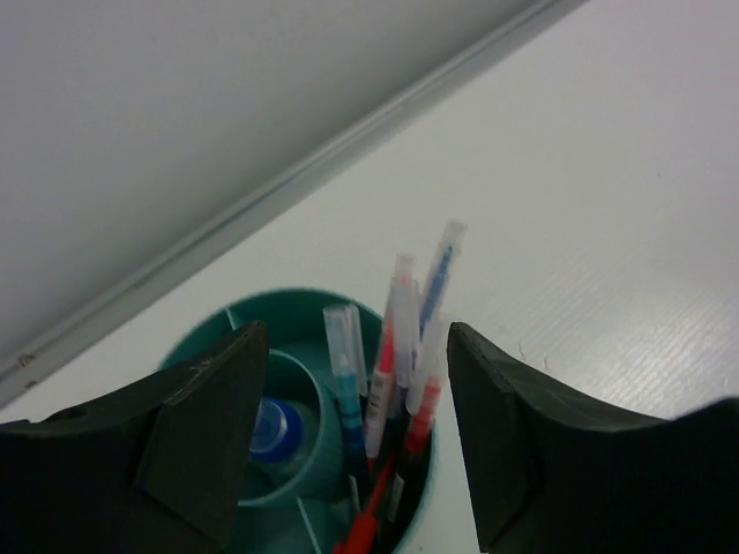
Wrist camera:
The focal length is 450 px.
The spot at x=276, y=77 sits 383 mm from the camera.
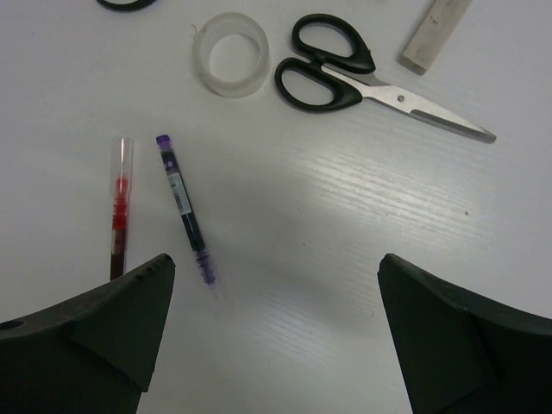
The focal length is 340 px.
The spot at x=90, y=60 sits 242 mm from the camera.
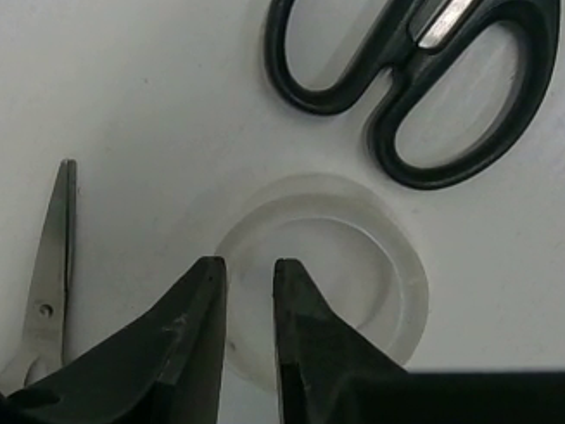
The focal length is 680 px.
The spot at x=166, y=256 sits 169 mm from the camera.
